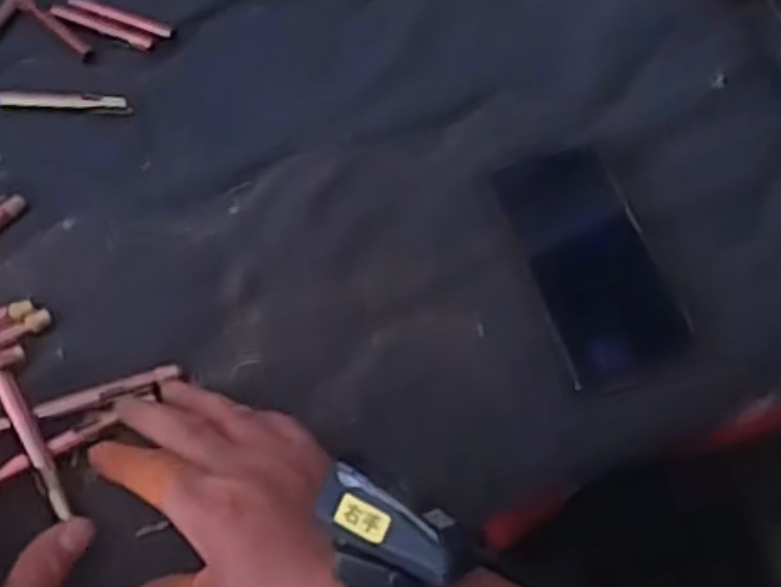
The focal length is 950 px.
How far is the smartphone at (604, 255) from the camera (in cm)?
56.2
